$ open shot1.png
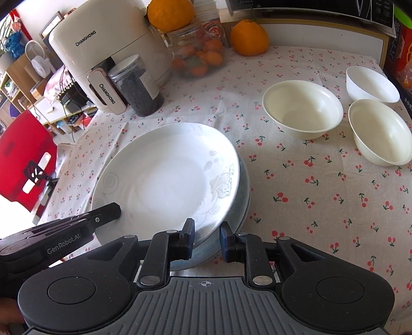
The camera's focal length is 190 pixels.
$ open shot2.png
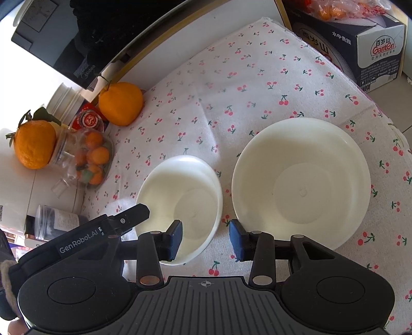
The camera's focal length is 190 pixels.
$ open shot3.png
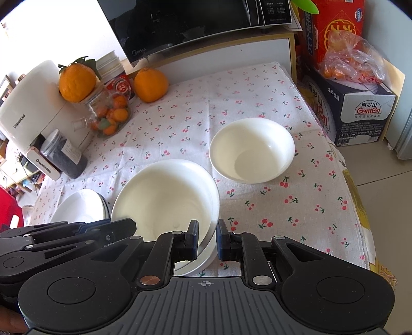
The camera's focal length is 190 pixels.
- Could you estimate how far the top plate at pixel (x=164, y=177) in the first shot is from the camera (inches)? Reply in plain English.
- The top plate at pixel (x=164, y=177) in the first shot lies at roughly 7.6 inches from the camera.
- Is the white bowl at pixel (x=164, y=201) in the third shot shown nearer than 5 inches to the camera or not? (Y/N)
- N.
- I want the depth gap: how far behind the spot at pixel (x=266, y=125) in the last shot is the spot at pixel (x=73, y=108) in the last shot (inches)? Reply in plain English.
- Compared with the spot at pixel (x=266, y=125) in the last shot, the spot at pixel (x=73, y=108) in the last shot is farther from the lens by 5.0 inches.
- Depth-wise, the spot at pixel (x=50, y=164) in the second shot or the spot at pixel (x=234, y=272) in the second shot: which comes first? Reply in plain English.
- Of the spot at pixel (x=50, y=164) in the second shot and the spot at pixel (x=234, y=272) in the second shot, the shallower in depth is the spot at pixel (x=234, y=272) in the second shot.
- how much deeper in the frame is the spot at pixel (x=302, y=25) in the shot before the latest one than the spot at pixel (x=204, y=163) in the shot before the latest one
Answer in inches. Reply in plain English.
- From the viewpoint, the spot at pixel (x=302, y=25) in the shot before the latest one is farther than the spot at pixel (x=204, y=163) in the shot before the latest one by approximately 8.7 inches.
